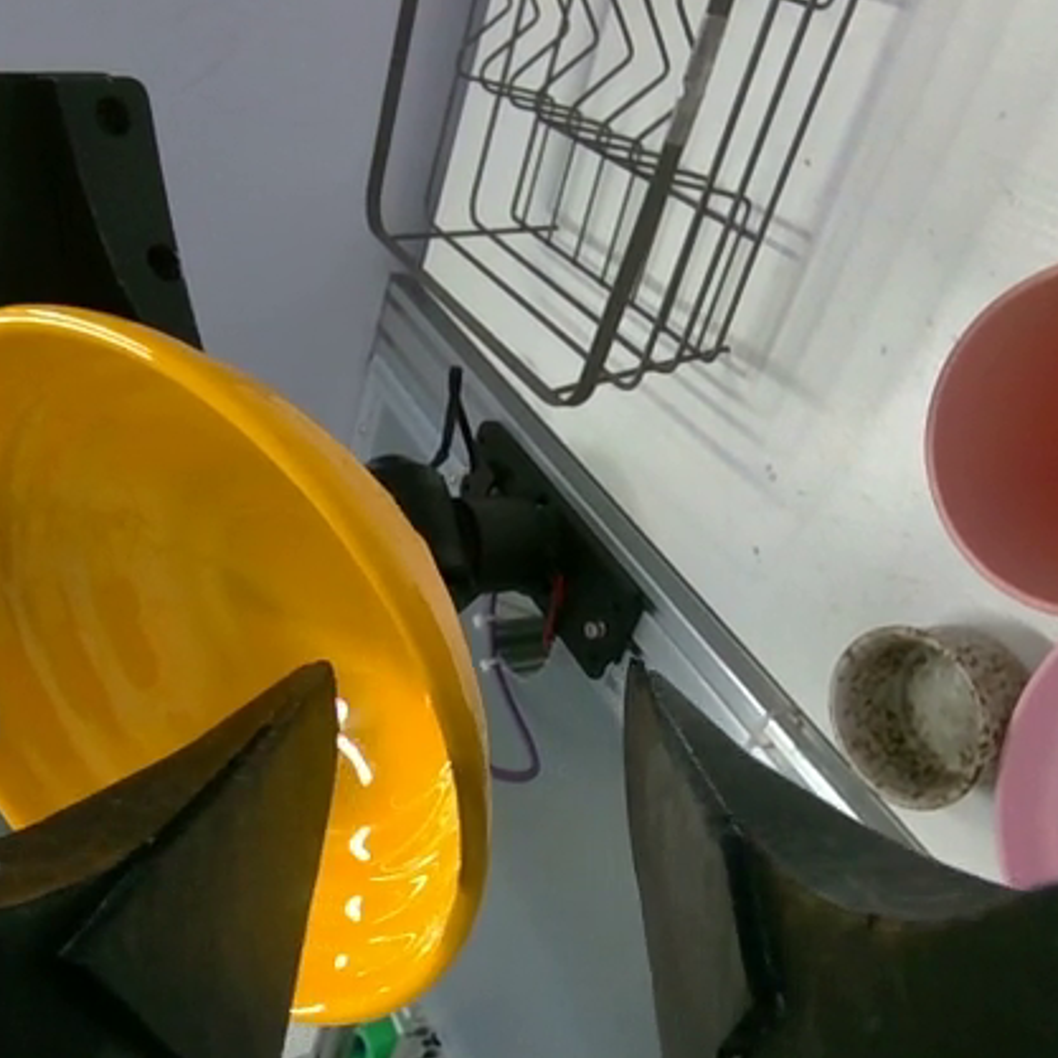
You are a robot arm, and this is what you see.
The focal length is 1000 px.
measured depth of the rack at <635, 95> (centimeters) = 55.3
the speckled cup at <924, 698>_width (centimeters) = 7.0
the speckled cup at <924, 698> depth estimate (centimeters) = 42.0
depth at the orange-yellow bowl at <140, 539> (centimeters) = 18.8
